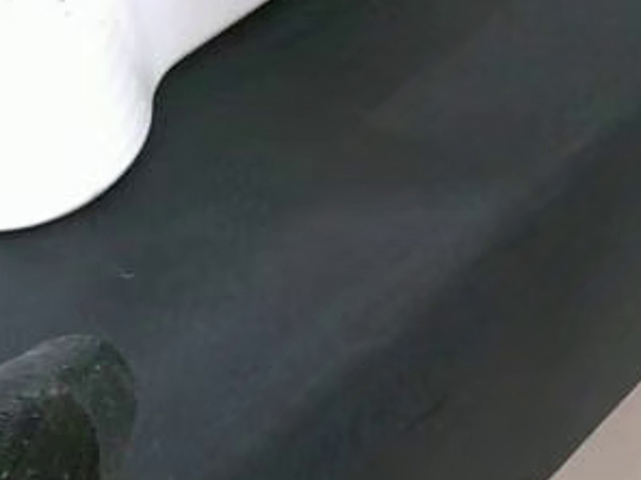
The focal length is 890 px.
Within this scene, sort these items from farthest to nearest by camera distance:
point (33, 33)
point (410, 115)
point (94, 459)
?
point (410, 115) → point (33, 33) → point (94, 459)

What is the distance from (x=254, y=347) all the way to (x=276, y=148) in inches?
2.21

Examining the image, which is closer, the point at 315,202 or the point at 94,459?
the point at 94,459

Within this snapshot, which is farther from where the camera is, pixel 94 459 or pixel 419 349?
pixel 419 349

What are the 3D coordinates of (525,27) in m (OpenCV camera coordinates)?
(0.054, -0.056, 0.233)

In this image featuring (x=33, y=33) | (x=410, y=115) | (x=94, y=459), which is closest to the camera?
(x=94, y=459)

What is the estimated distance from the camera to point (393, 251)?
7.65 inches

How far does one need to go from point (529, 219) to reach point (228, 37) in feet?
0.331

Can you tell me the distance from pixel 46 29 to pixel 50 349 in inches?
4.20

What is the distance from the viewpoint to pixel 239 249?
20.0cm

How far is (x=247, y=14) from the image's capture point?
9.91 inches

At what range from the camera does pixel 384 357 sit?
18.3 centimetres

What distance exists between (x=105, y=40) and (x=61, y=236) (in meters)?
0.048

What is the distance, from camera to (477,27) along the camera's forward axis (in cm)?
23.5

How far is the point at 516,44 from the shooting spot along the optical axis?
0.753 ft

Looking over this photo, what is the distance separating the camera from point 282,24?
24.7cm

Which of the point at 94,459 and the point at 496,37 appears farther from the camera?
the point at 496,37

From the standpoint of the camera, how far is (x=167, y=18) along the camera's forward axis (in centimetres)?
22.2

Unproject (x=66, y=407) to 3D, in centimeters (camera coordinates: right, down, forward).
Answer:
(-2.3, 1.6, 8.2)

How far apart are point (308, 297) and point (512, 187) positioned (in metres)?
0.054

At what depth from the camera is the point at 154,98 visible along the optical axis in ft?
0.775

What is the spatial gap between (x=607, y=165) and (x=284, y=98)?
8.2cm

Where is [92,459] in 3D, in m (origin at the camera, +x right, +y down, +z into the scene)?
(-0.022, 0.021, 0.085)
